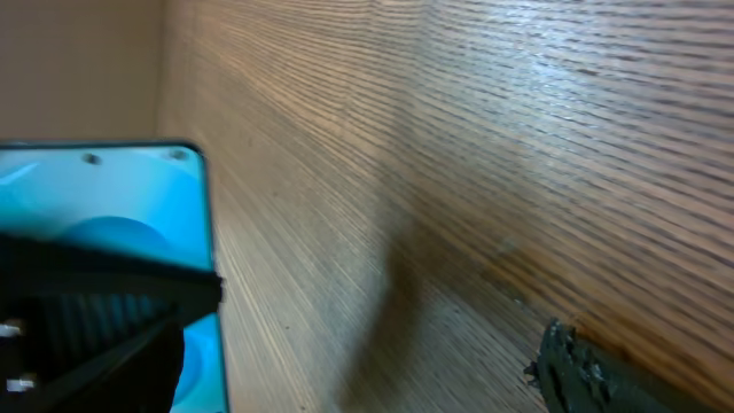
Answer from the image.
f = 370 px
[request] distance camera pixel (429, 348)
Round it. Say it as you would aloud.
[reply] Thirteen centimetres.
[request] need distance pixel (415, 313) to pixel (255, 328)
Round it. Say it as you would aloud.
[reply] Seventeen centimetres.
[request] Guess how far pixel (499, 124) is from the lens. Round it. Say it as you would aloud.
[reply] Eleven centimetres.
[request] Less than 11 centimetres from the camera: is that where pixel (637, 21) is? Yes or no?
[reply] Yes.
[request] closer one? pixel (325, 45) / pixel (255, 328)
[reply] Pixel (325, 45).
[request] What distance is pixel (23, 260) from the camera at? Round it. Say it as you would aloud.
[reply] Eleven centimetres.
[request] What distance is pixel (415, 313) from the camera at? Round it. Say it as you would aloud.
[reply] Fourteen centimetres.
